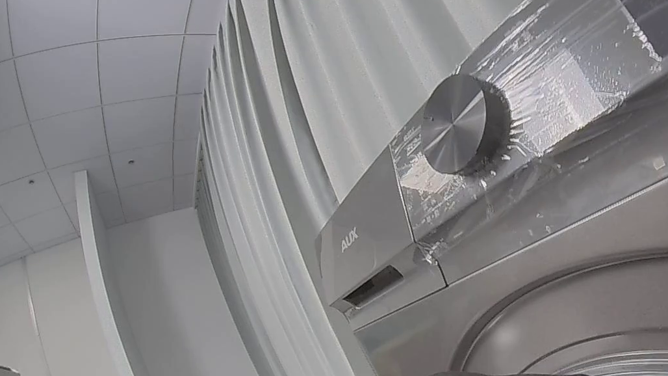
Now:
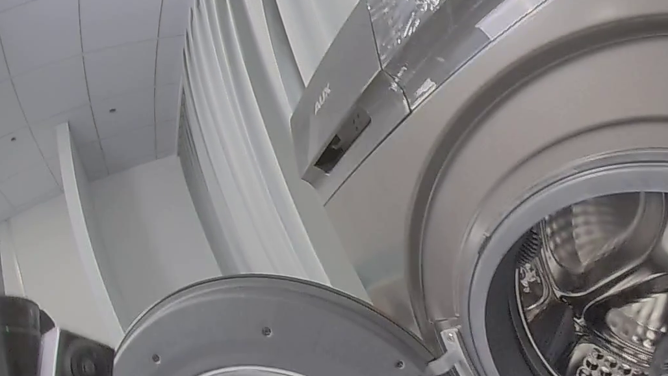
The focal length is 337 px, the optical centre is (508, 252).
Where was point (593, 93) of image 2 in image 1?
[637, 301]
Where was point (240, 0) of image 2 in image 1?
[258, 75]
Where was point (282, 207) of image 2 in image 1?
[301, 283]
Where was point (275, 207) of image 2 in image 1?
[293, 282]
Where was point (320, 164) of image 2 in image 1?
[350, 299]
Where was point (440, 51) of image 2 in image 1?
[478, 237]
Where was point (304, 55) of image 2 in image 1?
[324, 139]
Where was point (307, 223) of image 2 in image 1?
[325, 301]
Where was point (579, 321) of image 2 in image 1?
out of view
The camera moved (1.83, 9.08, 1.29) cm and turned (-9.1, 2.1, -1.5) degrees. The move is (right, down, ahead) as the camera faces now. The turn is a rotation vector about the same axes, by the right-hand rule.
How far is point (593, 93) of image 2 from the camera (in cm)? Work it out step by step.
In image 1: (637, 301)
Lens distortion: too large to triangulate
Estimated depth ~ 17.9 cm
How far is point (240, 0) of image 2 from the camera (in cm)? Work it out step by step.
In image 1: (258, 75)
Lens distortion: too large to triangulate
Estimated depth ~ 106.4 cm
